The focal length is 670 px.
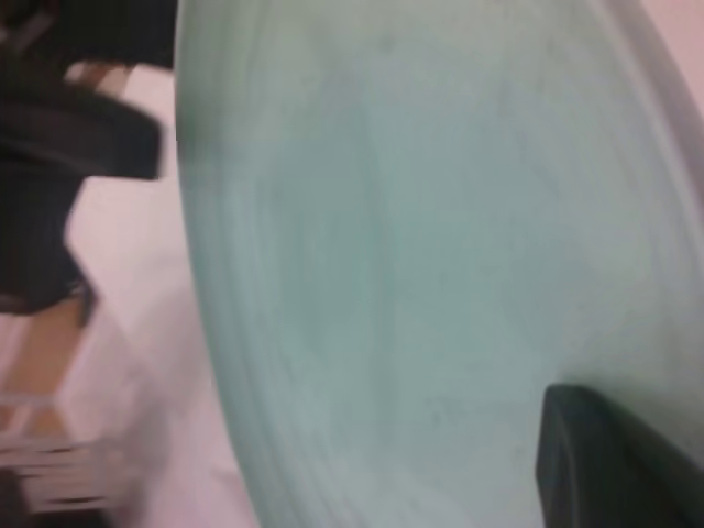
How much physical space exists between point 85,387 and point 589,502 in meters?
1.20

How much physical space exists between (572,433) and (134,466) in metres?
1.01

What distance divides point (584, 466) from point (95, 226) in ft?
2.34

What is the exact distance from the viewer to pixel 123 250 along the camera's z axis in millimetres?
678

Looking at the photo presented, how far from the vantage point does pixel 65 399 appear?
1208mm

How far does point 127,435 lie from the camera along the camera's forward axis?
1.04 meters

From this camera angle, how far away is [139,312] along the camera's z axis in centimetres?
63.2

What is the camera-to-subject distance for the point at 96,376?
1.16 meters

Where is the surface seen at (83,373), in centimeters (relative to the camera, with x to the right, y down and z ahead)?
(-46.3, 18.3, 118.9)

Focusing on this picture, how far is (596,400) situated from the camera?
0.381 ft

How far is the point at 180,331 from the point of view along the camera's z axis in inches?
22.81

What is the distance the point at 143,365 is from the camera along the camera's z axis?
60.9cm

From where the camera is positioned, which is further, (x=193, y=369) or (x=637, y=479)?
(x=193, y=369)

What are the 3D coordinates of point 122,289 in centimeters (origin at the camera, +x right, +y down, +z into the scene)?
(-22.0, 2.0, 66.3)

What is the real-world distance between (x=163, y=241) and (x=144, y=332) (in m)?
0.09

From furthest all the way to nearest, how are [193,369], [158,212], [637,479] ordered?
[158,212], [193,369], [637,479]

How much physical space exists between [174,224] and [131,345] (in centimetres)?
12.1

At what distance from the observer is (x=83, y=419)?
1.15 metres

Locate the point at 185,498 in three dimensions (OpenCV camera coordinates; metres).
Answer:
(-0.217, 0.310, 0.912)

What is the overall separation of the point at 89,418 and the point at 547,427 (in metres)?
1.14

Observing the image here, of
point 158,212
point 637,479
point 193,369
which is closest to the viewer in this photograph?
point 637,479
